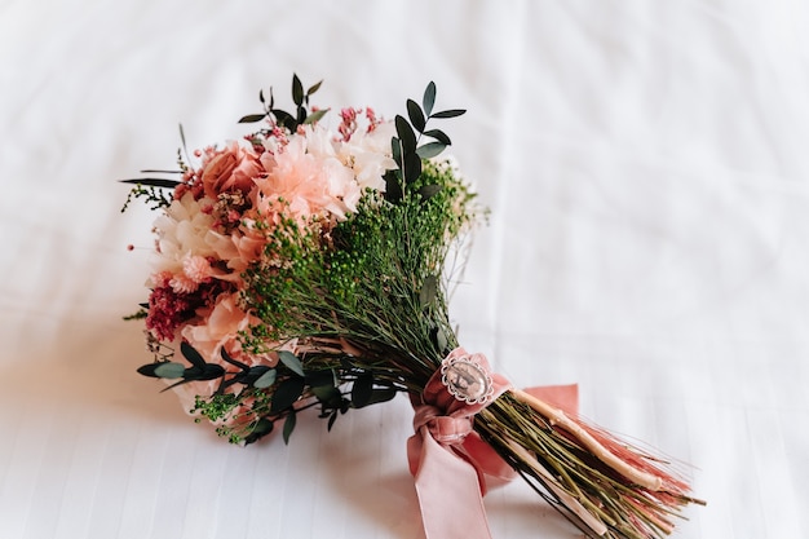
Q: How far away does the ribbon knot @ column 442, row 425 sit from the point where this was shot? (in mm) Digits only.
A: 895
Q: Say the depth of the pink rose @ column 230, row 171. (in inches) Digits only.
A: 34.1
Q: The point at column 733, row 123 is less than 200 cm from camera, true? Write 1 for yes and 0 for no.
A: 1
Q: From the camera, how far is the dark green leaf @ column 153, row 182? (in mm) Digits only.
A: 895
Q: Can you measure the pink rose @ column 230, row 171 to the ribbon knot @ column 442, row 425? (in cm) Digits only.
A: 24.9
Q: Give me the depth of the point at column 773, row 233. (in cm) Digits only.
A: 108.2
